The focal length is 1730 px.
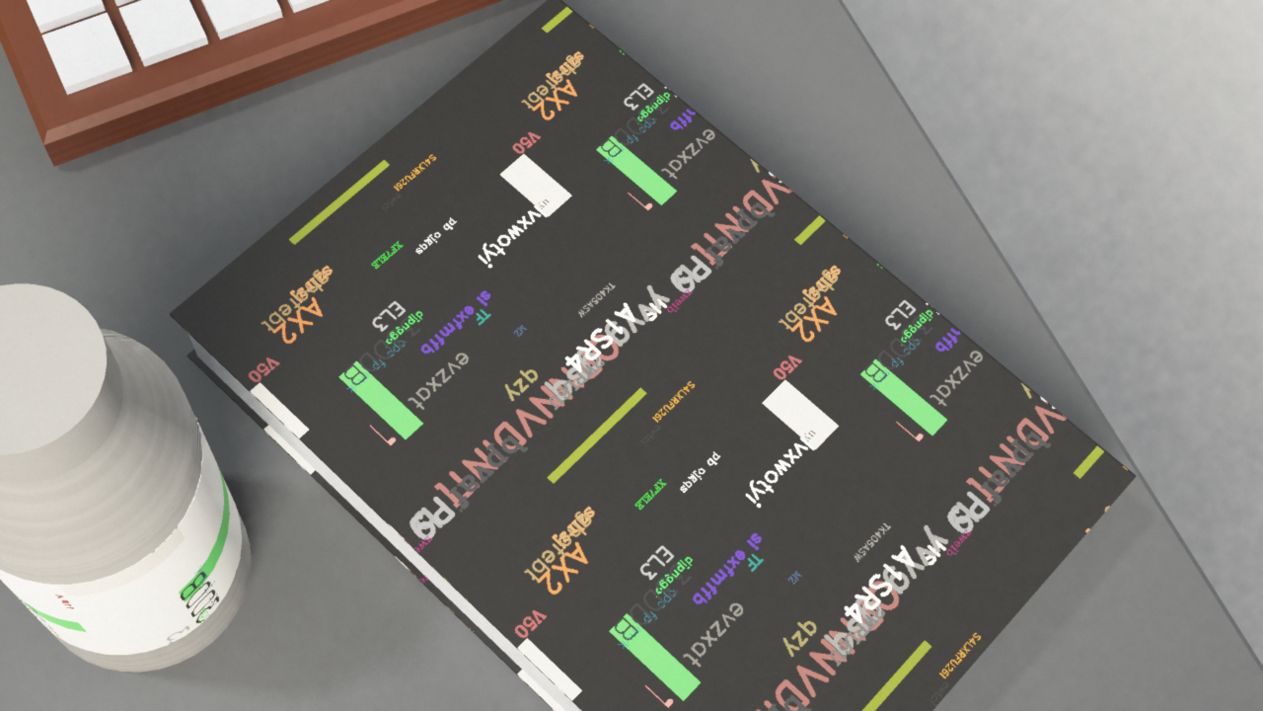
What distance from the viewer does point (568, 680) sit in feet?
1.143

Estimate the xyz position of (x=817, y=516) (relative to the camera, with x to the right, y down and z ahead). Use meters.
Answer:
(0.039, 0.034, 0.366)

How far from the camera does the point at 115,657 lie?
0.356m

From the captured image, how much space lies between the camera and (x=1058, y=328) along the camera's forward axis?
956mm

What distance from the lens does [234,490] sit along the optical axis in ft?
1.263

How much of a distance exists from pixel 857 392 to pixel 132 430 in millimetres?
159

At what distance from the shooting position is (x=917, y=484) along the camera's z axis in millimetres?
370

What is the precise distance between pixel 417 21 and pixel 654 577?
0.522 feet

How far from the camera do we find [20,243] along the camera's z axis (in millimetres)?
406

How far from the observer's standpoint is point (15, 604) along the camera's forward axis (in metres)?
0.371

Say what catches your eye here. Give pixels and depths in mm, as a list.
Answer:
- bottle [110, 492]: 293 mm

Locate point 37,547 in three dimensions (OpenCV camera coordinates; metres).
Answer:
(-0.102, 0.033, 0.295)

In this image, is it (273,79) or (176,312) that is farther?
(273,79)

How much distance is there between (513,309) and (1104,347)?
60.2cm

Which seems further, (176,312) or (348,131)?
(348,131)

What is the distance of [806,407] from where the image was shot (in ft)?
1.234

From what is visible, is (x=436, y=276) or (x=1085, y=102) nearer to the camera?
(x=436, y=276)

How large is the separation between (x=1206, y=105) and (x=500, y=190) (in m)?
0.458
